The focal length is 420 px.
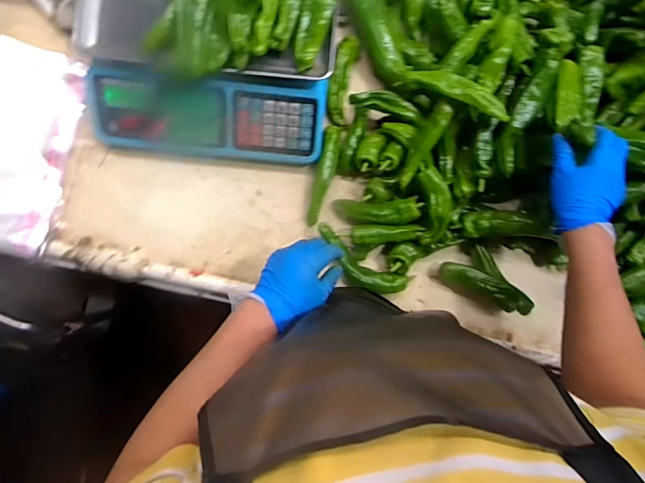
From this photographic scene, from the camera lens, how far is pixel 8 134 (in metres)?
0.644

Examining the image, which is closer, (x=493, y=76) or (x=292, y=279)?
(x=292, y=279)

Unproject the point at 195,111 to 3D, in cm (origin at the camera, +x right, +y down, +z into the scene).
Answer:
(-18.4, -18.9, 61.2)

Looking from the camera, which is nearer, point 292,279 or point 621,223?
point 292,279

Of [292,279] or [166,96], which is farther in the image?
[166,96]

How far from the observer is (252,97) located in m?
0.589

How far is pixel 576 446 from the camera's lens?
271mm

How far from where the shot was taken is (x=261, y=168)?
0.672 meters

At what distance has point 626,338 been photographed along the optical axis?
443 millimetres

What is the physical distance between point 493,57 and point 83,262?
648 mm

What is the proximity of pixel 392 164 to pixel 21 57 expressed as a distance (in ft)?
1.935

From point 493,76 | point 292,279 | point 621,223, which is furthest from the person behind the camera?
point 621,223

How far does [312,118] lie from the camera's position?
23.89 inches

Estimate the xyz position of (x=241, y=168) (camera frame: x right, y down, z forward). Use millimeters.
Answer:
(-129, -116, 669)

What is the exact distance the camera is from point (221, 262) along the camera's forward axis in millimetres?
665

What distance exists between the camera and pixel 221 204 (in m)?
0.668

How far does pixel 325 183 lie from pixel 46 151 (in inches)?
16.97

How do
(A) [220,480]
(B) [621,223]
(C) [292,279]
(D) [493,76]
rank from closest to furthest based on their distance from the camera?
1. (A) [220,480]
2. (C) [292,279]
3. (D) [493,76]
4. (B) [621,223]

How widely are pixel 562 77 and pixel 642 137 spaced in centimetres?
12.9

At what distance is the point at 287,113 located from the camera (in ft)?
1.980

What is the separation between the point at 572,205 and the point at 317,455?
433 mm

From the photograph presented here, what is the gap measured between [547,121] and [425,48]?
0.713 ft

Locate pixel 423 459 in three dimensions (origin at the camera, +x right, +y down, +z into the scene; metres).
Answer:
(0.061, 0.133, 0.256)
